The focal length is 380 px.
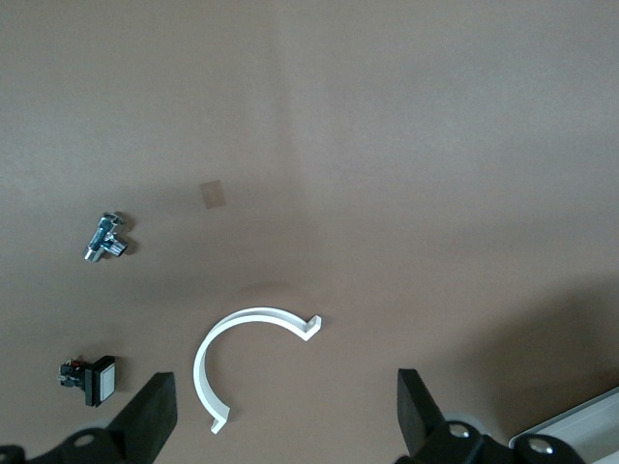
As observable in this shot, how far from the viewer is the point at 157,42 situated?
388mm

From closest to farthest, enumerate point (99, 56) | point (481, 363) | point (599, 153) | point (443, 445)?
1. point (443, 445)
2. point (99, 56)
3. point (599, 153)
4. point (481, 363)

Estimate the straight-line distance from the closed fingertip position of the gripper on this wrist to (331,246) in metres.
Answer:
0.281

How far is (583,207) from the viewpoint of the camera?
1.431 feet

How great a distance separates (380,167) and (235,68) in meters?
0.190

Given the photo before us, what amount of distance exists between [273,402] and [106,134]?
0.377 m

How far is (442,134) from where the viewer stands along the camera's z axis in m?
0.415

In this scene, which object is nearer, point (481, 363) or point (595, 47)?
point (595, 47)

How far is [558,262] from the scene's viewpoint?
45.0 cm

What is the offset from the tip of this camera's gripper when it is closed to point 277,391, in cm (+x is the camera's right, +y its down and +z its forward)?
(-3.5, 13.8, 31.5)

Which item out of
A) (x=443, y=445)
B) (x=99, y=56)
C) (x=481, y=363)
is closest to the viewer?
(x=443, y=445)

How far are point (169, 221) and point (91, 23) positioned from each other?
0.218 metres

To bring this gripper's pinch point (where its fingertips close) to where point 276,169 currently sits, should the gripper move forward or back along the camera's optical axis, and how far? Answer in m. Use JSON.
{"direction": "forward", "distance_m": 0.255}

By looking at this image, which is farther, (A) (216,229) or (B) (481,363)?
(B) (481,363)

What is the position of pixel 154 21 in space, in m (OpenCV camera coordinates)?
(-0.164, -0.222, 0.384)

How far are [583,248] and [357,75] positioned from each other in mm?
339

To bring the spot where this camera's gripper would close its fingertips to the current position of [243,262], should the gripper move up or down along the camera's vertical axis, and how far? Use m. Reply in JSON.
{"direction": "up", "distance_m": 0.031}

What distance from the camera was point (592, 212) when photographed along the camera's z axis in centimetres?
43.8

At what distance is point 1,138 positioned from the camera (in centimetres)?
40.5

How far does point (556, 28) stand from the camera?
1.294 feet

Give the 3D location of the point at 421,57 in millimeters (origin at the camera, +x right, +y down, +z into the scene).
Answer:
(116, -191, 397)

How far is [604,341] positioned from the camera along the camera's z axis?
474 mm

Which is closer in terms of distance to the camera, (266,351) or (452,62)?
(452,62)

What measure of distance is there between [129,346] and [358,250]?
1.003 feet

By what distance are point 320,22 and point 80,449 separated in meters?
0.408

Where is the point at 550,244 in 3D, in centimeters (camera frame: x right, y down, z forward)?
(28.5, 1.0, 44.5)

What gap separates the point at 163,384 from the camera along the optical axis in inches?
5.42
